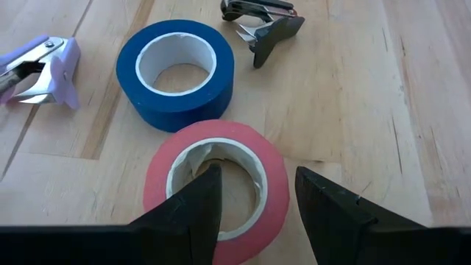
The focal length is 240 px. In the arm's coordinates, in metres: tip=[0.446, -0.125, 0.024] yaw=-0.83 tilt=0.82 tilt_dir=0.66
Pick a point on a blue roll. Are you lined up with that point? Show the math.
Blue roll: at (175, 70)
Going straight down, the gripper lands at: (259, 176)
Offset right in the image ≈ -0.054 m
Offset up in the image ≈ 0.090 m
Image right, in the arm's axes = (cos(yaw), sin(yaw)) = (cos(-0.83), sin(-0.83)) = (0.675, -0.738)
Image up, in the arm's axes = (-sin(yaw), cos(yaw)) = (0.738, 0.675)
Move = offset right × image right + offset up × image up = -0.054 × (0.675, -0.738) + 0.090 × (0.738, 0.675) = (0.030, 0.101) m
New position = tip + move = (0.446, -0.125) + (0.030, 0.101) = (0.476, -0.024) m
Length of the move = √(0.030² + 0.101²) = 0.105 m
Lined up (within 0.02 m)? 0.105 ≥ 0.02, so no
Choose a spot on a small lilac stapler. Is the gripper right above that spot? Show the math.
Small lilac stapler: at (40, 67)
Going straight down, the gripper lands at: (259, 176)
Offset right in the image ≈ -0.133 m
Offset up in the image ≈ 0.073 m
Image right, in the arm's axes = (cos(yaw), sin(yaw)) = (cos(-0.83), sin(-0.83)) = (0.675, -0.738)
Image up, in the arm's axes = (-sin(yaw), cos(yaw)) = (0.738, 0.675)
Move = offset right × image right + offset up × image up = -0.133 × (0.675, -0.738) + 0.073 × (0.738, 0.675) = (-0.036, 0.147) m
New position = tip + move = (0.446, -0.125) + (-0.036, 0.147) = (0.410, 0.022) m
Length of the move = √((-0.036)² + 0.147²) = 0.151 m
Lined up (within 0.02 m)? 0.151 ≥ 0.02, so no
